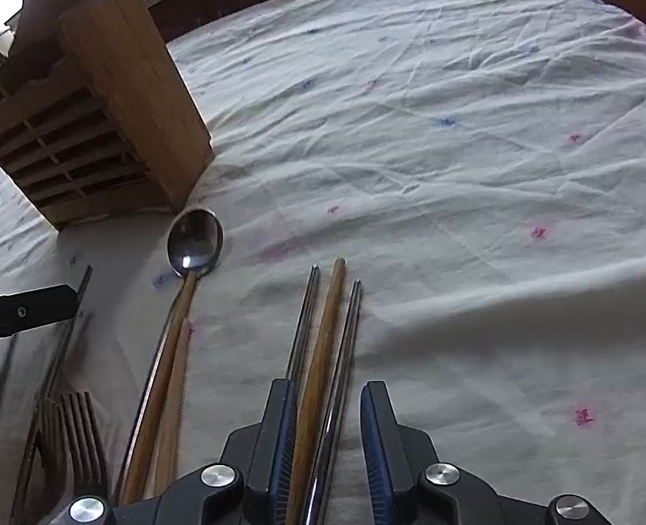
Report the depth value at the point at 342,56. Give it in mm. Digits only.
325
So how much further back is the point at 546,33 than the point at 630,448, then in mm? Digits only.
163
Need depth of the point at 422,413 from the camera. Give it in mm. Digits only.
130
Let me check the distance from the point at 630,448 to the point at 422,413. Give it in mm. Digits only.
69
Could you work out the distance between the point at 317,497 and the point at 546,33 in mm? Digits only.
328
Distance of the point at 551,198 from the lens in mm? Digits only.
166
